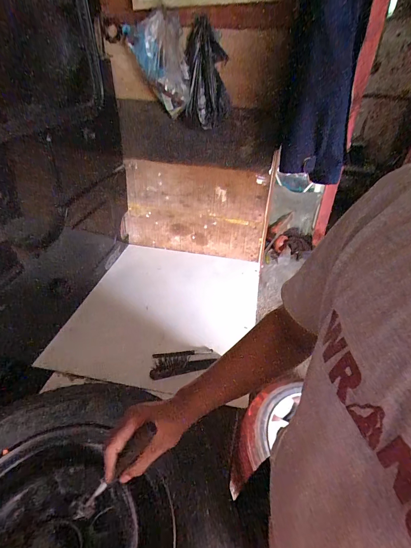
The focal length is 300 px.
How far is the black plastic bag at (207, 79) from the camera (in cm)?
94.5
